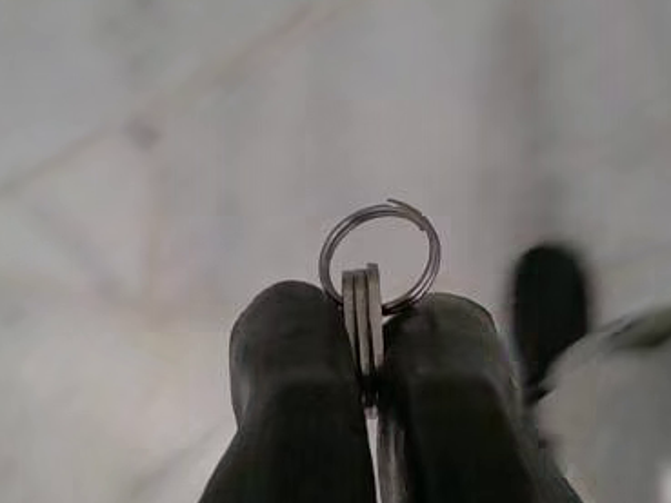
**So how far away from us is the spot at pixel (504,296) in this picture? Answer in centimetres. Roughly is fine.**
64 cm.

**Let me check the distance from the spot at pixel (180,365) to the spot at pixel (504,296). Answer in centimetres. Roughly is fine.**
31 cm.

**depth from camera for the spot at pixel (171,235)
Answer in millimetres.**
708 mm.

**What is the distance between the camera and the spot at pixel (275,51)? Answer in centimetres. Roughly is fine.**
68 cm.

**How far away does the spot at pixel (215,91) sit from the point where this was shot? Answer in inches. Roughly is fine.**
28 in.

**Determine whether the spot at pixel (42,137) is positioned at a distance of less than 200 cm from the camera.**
Yep.

